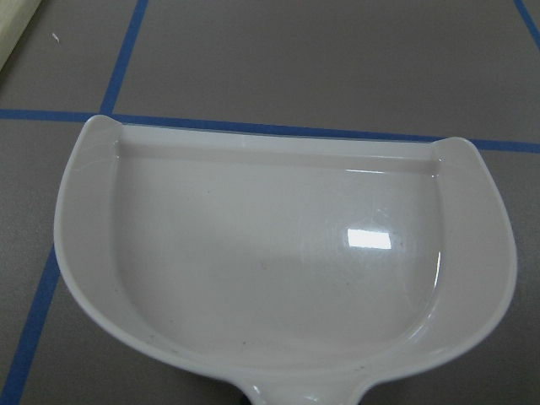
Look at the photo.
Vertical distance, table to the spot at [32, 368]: 0 cm
